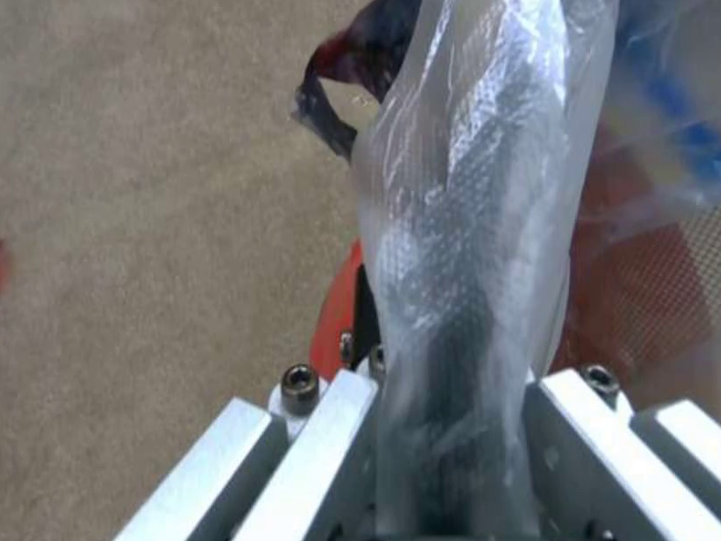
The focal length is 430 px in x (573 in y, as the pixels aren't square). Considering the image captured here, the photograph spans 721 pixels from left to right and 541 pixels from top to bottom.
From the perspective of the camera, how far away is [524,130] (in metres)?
0.091

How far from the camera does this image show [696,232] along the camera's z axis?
0.189 metres

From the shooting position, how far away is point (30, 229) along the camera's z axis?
0.514 metres

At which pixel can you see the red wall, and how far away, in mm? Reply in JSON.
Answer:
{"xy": [653, 291], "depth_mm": 202}

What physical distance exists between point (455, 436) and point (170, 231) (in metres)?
0.526

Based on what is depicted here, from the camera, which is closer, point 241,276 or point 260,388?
point 260,388

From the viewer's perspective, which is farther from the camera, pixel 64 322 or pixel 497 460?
pixel 64 322

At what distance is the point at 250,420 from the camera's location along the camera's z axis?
0.273ft

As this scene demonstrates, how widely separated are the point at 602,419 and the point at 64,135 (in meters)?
0.679

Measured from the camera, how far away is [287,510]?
0.066 metres

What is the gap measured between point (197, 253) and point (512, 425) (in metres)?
0.505

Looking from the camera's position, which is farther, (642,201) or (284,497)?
(642,201)

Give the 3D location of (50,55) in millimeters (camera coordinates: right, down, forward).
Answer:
(-453, -237, 637)

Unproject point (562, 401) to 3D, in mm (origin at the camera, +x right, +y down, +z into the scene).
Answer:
(39, 19, 82)

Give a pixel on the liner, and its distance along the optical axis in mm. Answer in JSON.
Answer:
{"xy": [475, 201], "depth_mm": 91}

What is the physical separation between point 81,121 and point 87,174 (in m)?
0.075

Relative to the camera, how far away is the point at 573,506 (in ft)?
0.256

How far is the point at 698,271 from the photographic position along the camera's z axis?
191 mm

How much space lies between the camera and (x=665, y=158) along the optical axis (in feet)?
0.535
